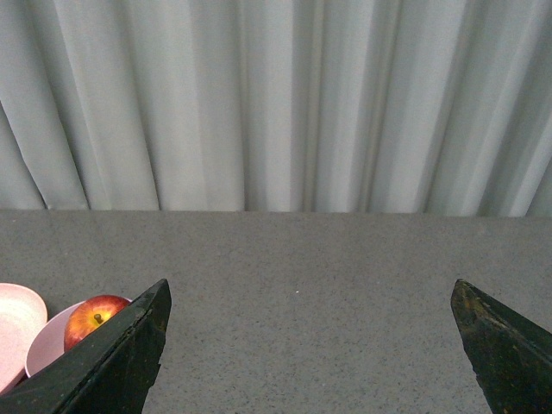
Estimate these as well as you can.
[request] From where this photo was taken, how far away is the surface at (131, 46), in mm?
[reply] roughly 548 mm
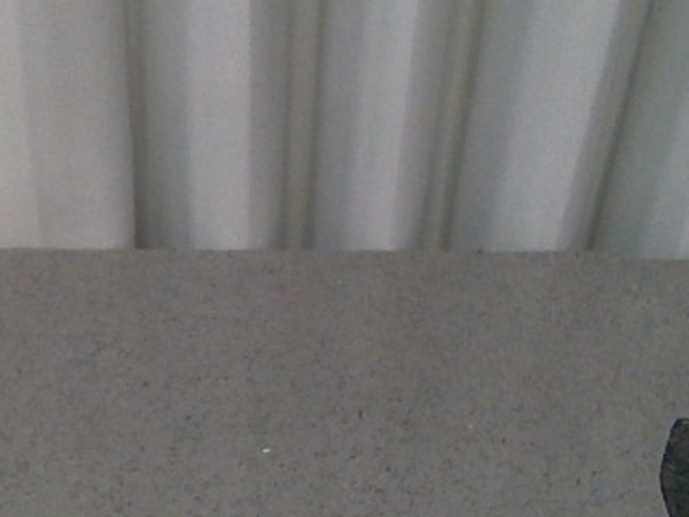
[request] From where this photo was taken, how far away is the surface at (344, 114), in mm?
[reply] roughly 681 mm
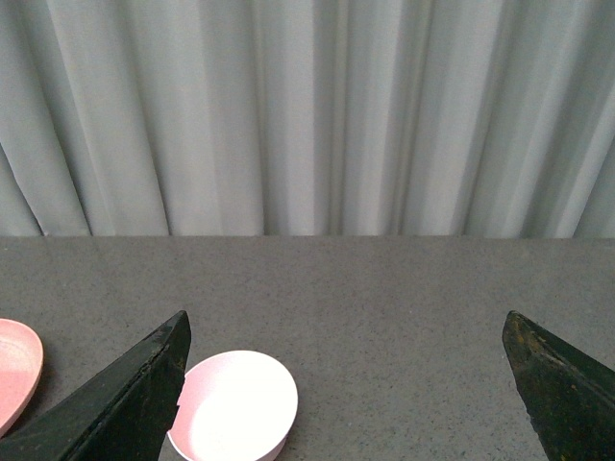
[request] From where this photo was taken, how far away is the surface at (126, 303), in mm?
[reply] roughly 540 mm
